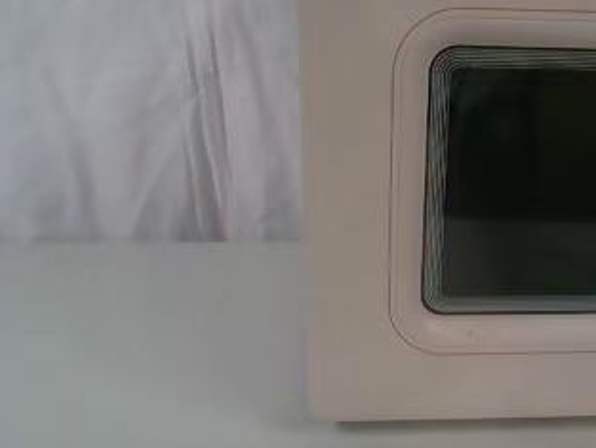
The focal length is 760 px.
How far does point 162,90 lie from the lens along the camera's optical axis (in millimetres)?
674

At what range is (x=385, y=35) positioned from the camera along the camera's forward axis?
301 mm

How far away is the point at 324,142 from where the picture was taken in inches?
12.55

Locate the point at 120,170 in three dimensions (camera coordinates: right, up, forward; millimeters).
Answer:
(-153, 47, 702)

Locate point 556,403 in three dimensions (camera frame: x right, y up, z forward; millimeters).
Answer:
(130, -91, 364)

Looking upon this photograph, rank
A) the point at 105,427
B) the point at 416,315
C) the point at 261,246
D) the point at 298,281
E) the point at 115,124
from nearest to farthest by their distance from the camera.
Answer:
the point at 416,315, the point at 105,427, the point at 298,281, the point at 261,246, the point at 115,124

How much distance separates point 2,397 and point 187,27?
1.113 feet

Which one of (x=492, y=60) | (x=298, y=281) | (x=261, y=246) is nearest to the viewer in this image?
(x=492, y=60)

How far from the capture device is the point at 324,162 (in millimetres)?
322

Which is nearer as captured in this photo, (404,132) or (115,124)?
(404,132)

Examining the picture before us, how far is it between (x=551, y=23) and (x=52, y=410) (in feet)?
1.071

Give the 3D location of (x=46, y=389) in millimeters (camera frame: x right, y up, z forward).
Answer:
(-140, -94, 453)

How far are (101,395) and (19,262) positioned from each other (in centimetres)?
21.6

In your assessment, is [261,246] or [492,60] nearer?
[492,60]

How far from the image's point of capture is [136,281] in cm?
57.9

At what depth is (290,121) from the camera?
0.673 metres

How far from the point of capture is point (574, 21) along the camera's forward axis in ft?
0.965

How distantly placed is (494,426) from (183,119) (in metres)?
0.408

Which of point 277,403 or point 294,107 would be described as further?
point 294,107

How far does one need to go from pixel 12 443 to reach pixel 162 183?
0.331 m

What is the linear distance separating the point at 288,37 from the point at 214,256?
0.638ft

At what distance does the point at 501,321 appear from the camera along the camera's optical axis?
351 millimetres

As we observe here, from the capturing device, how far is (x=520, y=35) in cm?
29.8
